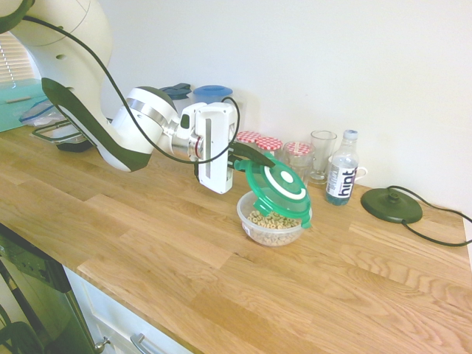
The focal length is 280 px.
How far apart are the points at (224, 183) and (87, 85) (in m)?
0.328
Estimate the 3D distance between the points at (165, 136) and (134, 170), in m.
0.106
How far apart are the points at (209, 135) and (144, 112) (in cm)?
13.4
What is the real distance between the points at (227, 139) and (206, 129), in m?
0.050
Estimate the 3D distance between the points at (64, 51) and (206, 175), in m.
0.362
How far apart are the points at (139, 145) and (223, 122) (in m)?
0.167
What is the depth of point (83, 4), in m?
0.344
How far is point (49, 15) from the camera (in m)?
0.317
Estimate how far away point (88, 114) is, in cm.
42.9
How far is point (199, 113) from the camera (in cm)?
56.8
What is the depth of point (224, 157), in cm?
59.6
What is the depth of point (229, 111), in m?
0.553
